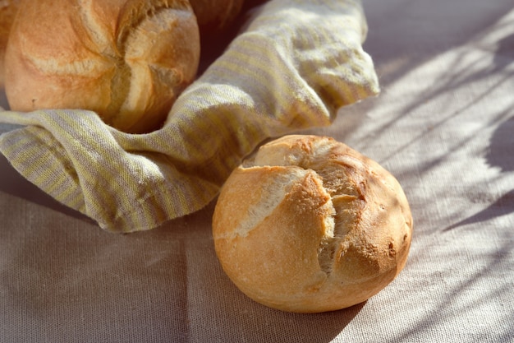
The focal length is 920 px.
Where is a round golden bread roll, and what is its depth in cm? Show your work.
Pixel: (311, 225)
Opposite edges: (213, 220), (411, 230)
Span in pixels = sqrt((411 - 213)**2 + (230 - 220)**2) = 198 px
Physical span ~ 9.7 cm
Depth = focal length * physical span / span in pixels = 920 * 9.7 / 198 = 45.1 cm
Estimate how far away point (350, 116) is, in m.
0.576
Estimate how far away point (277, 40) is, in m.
0.518
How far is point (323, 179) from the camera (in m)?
0.456
